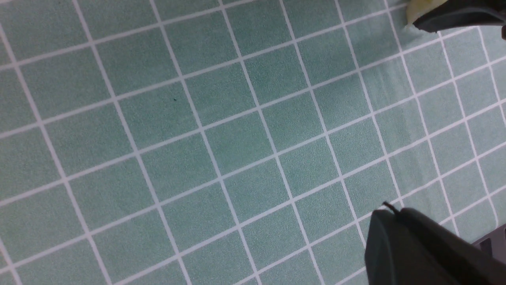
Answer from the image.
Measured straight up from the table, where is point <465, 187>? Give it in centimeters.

~0.0 cm

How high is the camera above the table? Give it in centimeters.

~26.8 cm

